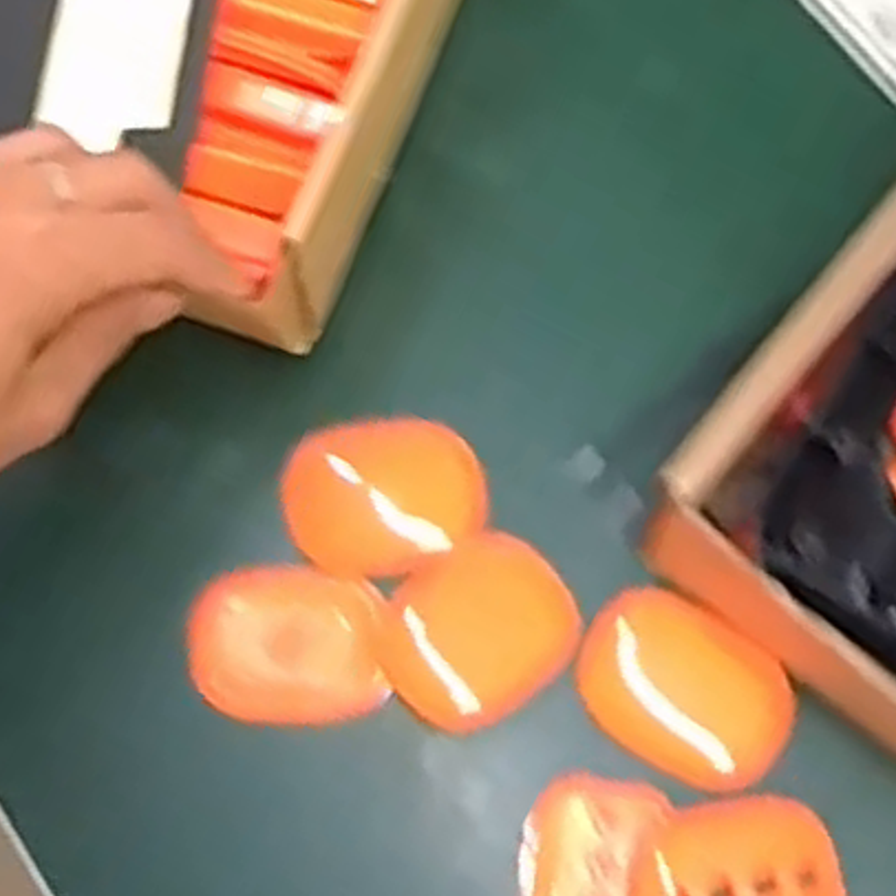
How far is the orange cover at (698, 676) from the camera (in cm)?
42.2
